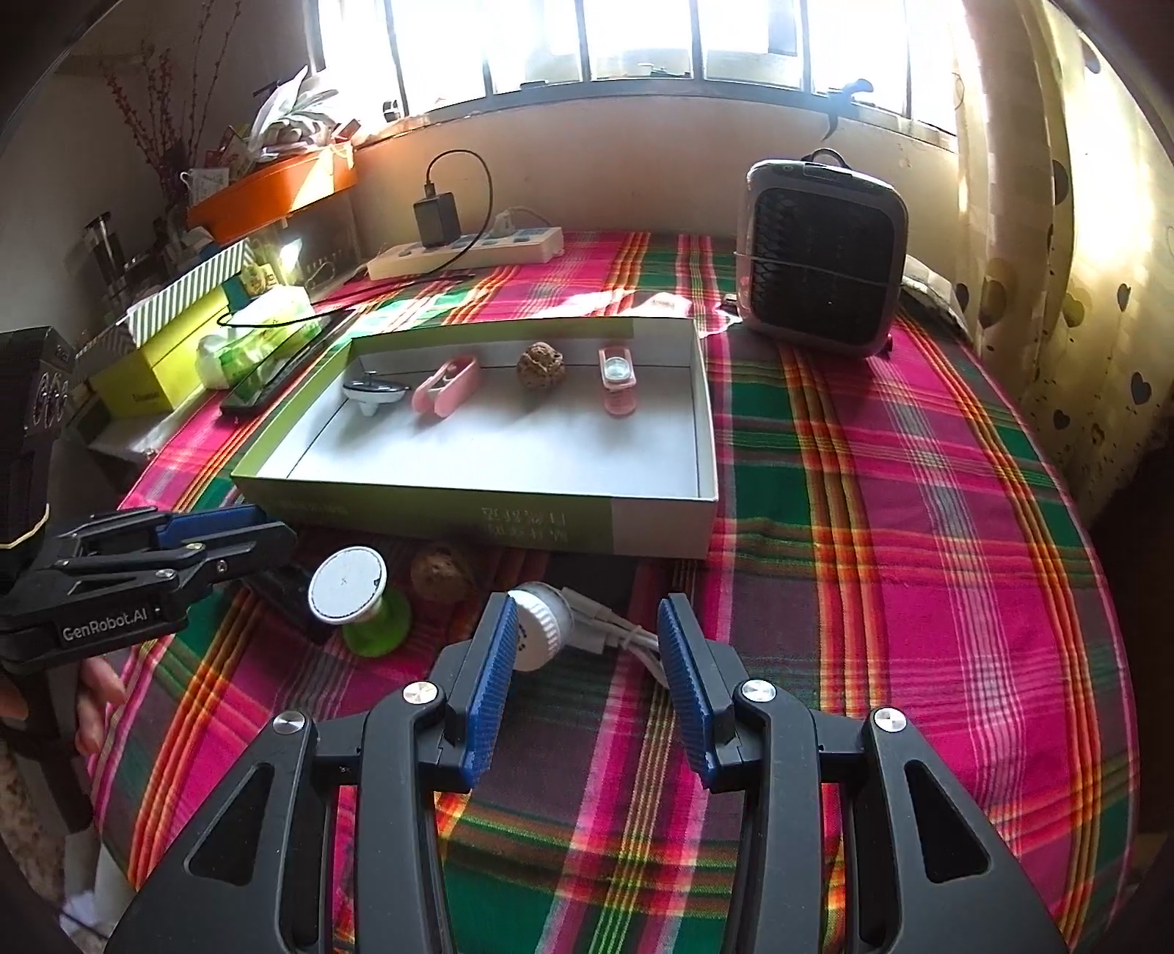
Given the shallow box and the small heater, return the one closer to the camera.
The shallow box, I think.
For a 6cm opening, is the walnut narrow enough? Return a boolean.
true
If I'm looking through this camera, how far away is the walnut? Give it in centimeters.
The camera is 24.6cm from the walnut.
